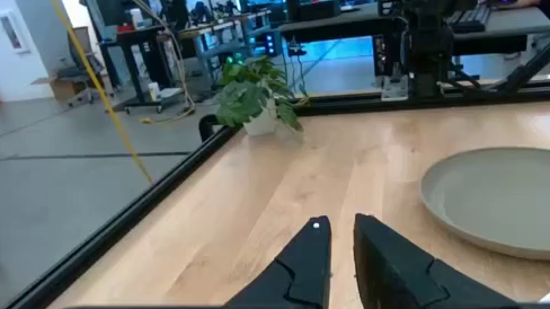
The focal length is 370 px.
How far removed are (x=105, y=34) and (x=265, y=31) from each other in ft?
5.37

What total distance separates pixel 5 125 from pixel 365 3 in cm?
433.3

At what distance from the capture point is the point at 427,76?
0.67m

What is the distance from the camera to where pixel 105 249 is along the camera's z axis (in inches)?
16.65

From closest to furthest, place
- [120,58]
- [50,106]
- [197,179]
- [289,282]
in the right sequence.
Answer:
1. [289,282]
2. [197,179]
3. [120,58]
4. [50,106]

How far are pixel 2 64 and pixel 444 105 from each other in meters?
5.62

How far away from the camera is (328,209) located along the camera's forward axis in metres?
0.42

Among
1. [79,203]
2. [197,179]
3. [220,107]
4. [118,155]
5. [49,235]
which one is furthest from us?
[118,155]

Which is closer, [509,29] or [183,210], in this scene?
[183,210]

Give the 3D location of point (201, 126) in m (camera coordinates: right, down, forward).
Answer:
(-0.153, -0.058, 0.782)

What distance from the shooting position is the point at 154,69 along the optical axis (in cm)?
403.0

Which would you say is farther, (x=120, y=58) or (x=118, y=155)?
(x=120, y=58)

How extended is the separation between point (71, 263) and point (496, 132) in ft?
1.91

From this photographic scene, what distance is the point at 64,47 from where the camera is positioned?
484.3 cm

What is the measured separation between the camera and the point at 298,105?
729mm

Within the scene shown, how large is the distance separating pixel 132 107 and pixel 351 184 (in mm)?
4105

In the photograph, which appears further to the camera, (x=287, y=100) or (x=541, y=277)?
(x=287, y=100)

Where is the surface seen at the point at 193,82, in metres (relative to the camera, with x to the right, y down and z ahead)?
(-0.906, -0.801, 4.182)

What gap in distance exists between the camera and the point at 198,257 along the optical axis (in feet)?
1.26

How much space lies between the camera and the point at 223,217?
1.478ft

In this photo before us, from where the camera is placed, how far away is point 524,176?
396 millimetres

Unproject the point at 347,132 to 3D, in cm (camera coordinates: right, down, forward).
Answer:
(13.0, -3.9, 64.1)

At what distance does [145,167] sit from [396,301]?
8.864 feet
